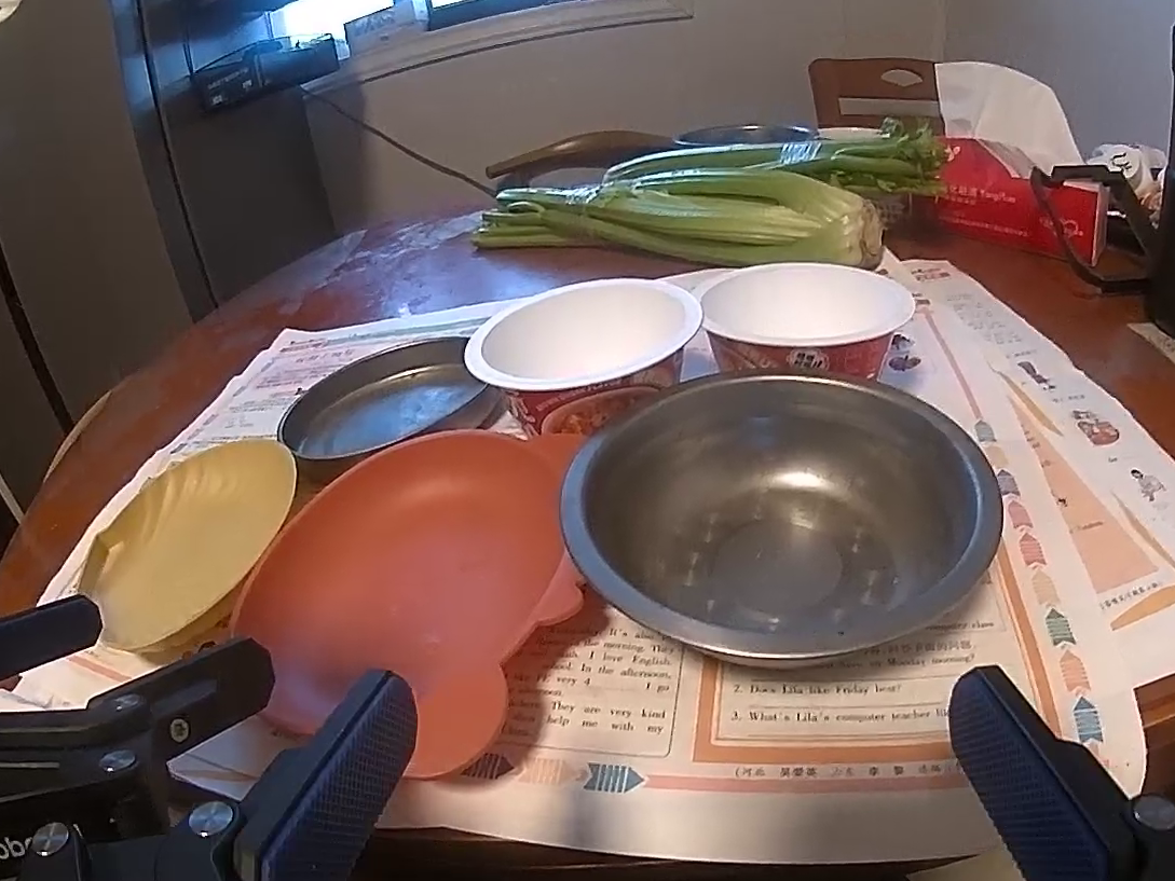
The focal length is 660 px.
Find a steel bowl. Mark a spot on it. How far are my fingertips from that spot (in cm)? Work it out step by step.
Where the fingertips would meet: pixel (691, 666), depth ≈ 12.9 cm
Steel bowl: pixel (780, 513), depth ≈ 26.5 cm
Ahead = object depth - fingertip depth = 26.5 - 12.9 = 13.6 cm
Right of the fingertips ≈ 3.7 cm
Down from the fingertips ≈ -2.4 cm
Straight-line distance = √(ahead² + right² + down²) = √(13.6² + 3.7² + (-2.4)²) = 14.3 cm
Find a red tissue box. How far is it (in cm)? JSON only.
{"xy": [1007, 201], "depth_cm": 48.2}
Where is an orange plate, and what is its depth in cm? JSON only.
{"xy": [413, 573], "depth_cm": 25.2}
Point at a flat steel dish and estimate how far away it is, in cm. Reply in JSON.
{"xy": [397, 405], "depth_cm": 37.3}
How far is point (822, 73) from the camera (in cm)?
115.1
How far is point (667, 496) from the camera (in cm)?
25.9
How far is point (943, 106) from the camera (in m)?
0.510
